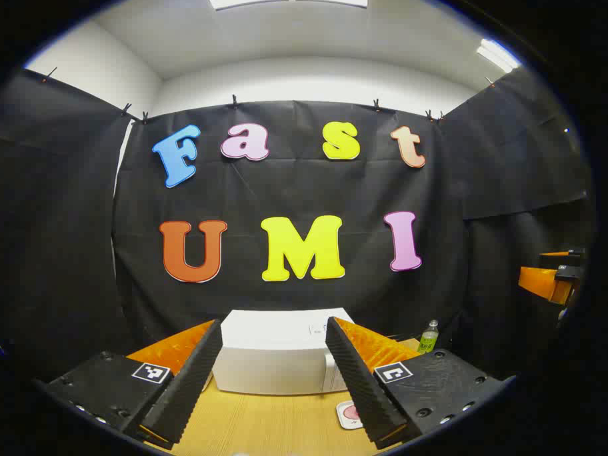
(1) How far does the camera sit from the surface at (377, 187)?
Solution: 896 millimeters.
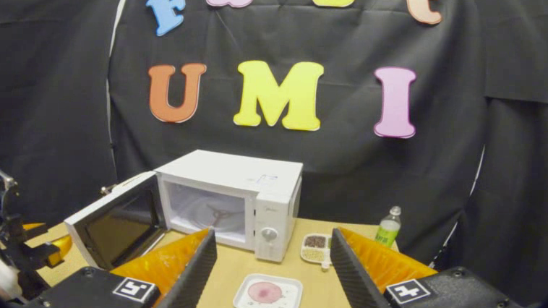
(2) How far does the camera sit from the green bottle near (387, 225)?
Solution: 556 millimeters.
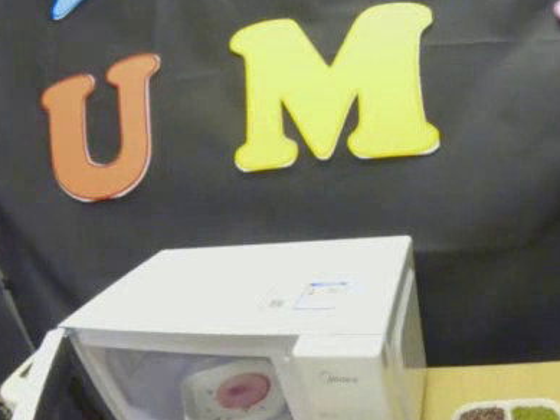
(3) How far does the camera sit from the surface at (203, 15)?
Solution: 787 millimeters.
